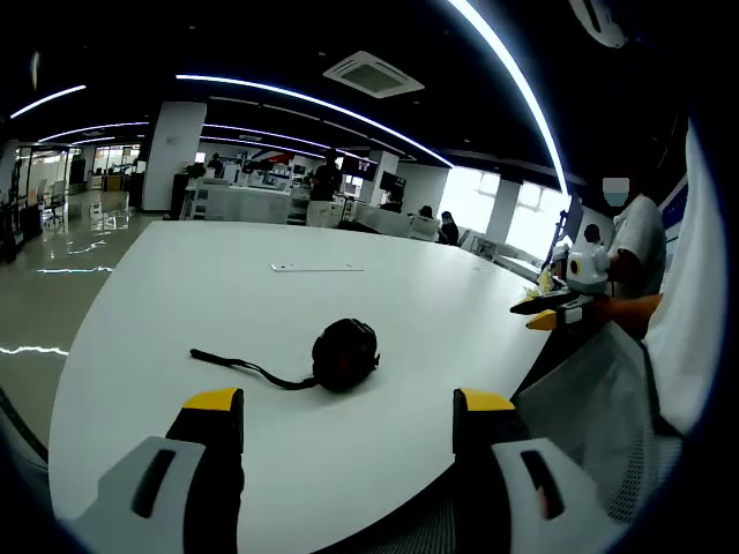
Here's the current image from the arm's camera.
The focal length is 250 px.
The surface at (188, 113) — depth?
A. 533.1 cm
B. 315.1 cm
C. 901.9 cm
B
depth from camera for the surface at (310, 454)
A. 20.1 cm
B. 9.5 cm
A
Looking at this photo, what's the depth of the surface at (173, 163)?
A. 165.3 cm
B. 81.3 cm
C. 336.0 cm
C
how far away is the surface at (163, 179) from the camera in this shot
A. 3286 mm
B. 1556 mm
A
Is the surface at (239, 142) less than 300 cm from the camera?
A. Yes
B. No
B
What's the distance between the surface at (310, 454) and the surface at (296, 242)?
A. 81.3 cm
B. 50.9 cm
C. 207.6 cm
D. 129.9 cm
A
